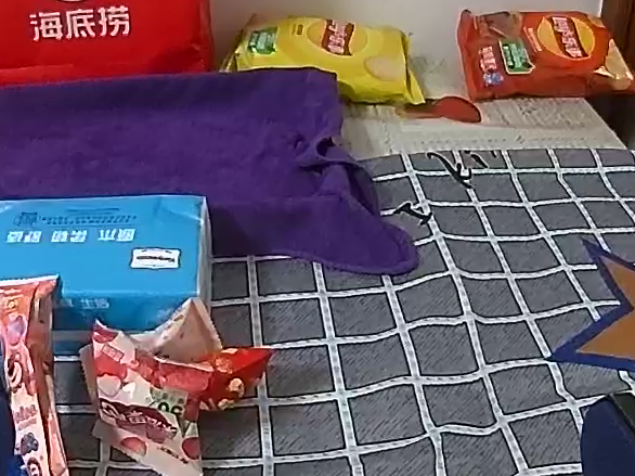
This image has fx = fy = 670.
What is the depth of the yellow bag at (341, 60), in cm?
64.0
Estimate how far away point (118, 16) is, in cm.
56.4
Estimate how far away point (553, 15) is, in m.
0.678
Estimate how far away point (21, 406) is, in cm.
29.6
